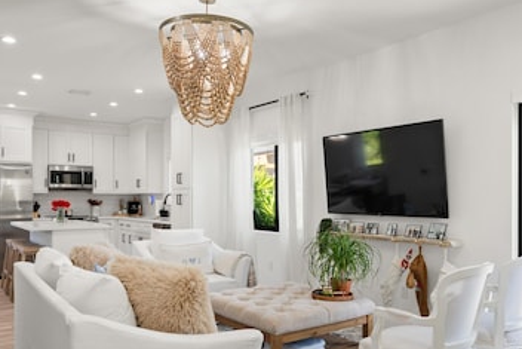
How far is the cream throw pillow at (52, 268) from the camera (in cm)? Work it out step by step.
Opposite edges: (35, 254), (61, 273)
Real size ≈ 18.8 cm
Size in pixels = sqrt((61 - 35)^2 + (273 - 254)^2) = 32 px
Focal length ≈ 480 px
Depth = focal length * real size / size in pixels = 480 * 18.8 / 32 = 282.0 cm
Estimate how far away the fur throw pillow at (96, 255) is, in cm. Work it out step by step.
Opposite edges: (68, 254), (118, 254)
Real size ≈ 30.1 cm
Size in pixels = 118 - 68 = 50 px
Depth = focal length * real size / size in pixels = 480 * 30.1 / 50 = 289.0 cm
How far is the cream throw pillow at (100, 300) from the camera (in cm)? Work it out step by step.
Opposite edges: (55, 289), (133, 311)
Real size ≈ 37.1 cm
Size in pixels = sqrt((133 - 55)^2 + (311 - 289)^2) = 81 px
Depth = focal length * real size / size in pixels = 480 * 37.1 / 81 = 219.9 cm
